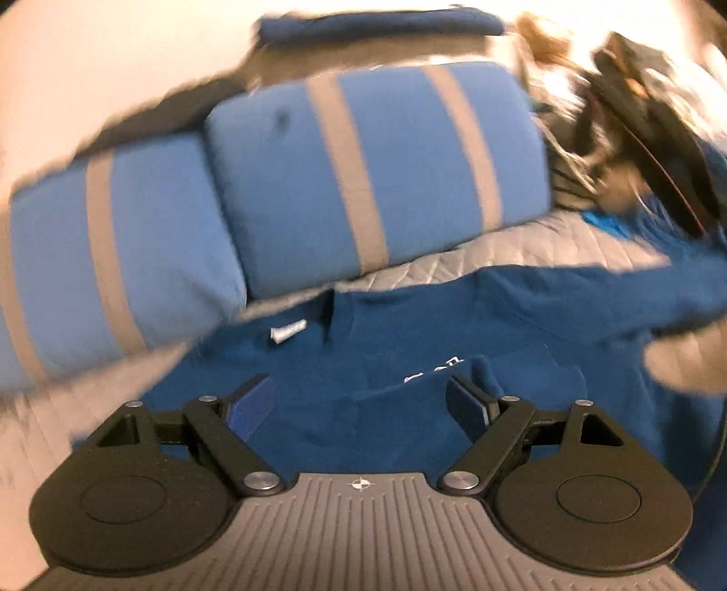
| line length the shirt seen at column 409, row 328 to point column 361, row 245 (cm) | 16 |
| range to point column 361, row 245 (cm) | 45 |
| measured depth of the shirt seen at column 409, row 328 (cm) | 34 |
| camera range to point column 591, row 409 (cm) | 8 |
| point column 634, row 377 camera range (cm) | 17 |
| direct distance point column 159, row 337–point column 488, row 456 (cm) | 45 |
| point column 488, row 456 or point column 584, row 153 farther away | point column 584, row 153 |
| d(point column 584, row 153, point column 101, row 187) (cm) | 79 |
